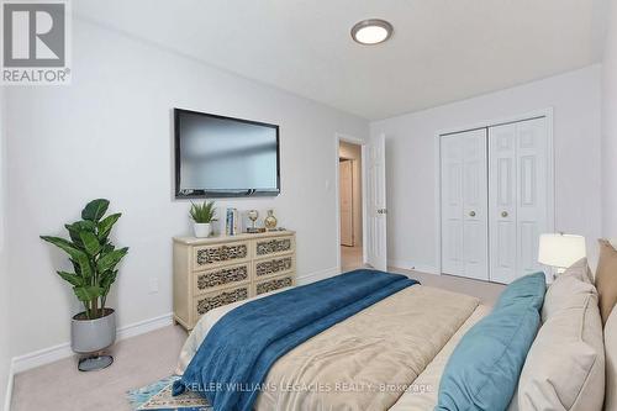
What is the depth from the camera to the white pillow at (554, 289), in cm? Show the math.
Edge pixels: (542, 309), (593, 283)
Physical span across the view ≈ 22.4 cm
Apparent span = √((593 - 542)² + (309 - 283)²) = 57 px
Focal length ≈ 300 px
Distance = focal length × physical span / apparent span = 300 × 22.4 / 57 = 117.9 cm
